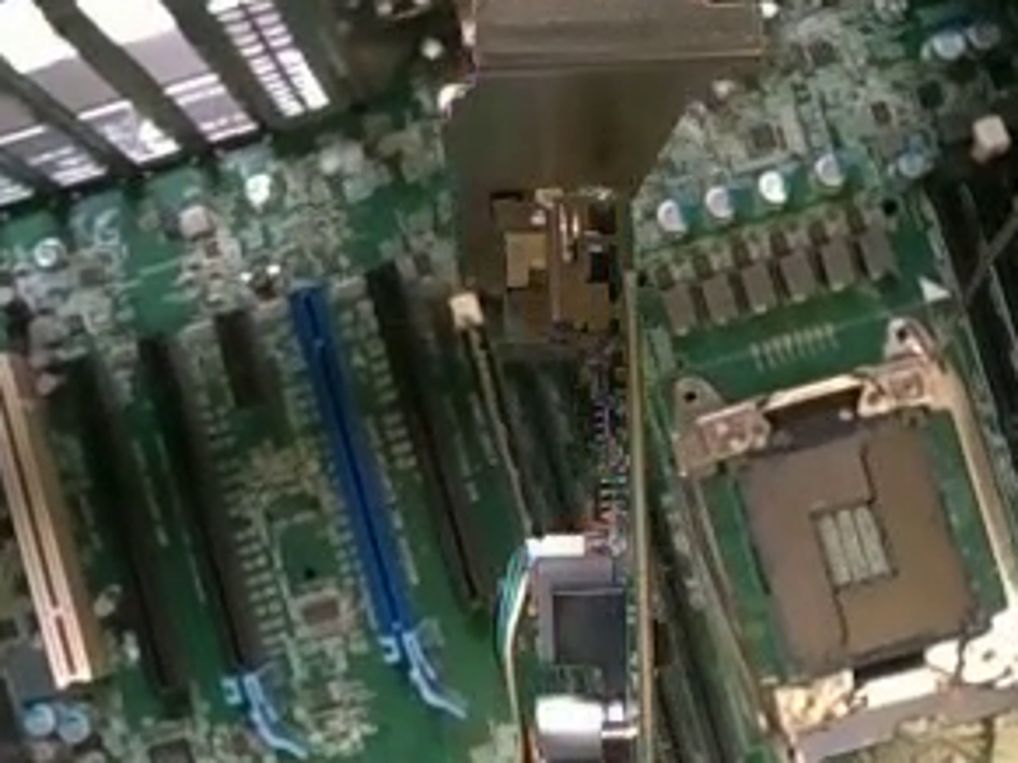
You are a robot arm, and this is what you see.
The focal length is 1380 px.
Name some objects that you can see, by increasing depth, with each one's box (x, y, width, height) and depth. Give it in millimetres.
black memory slot: [367, 262, 126, 347]; 347 mm
black memory slot: [140, 336, 126, 340]; 350 mm
blue expansion slot: [287, 284, 178, 434]; 352 mm
black memory slot: [59, 354, 133, 364]; 359 mm

